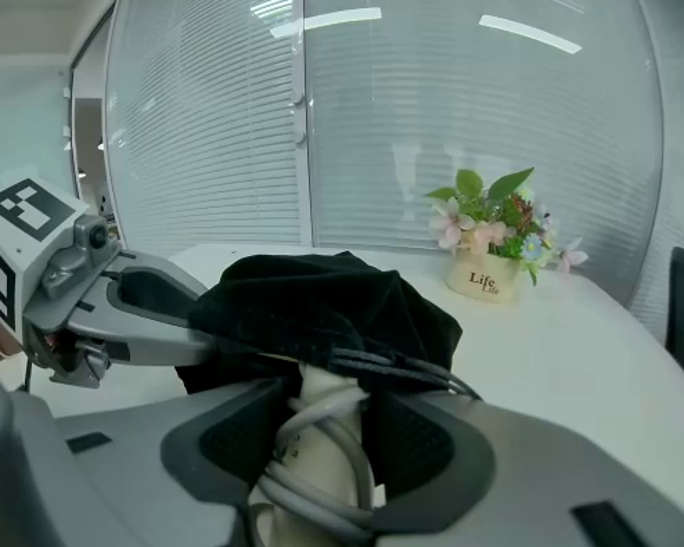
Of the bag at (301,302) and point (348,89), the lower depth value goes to the bag at (301,302).
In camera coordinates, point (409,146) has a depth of 0.426 m.
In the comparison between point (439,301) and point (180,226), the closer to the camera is point (439,301).
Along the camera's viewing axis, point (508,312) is 0.279 m out.
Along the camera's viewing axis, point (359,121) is 0.423 m out.
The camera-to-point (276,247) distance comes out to 0.568 m.
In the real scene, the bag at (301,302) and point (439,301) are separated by 0.286 m, point to point.
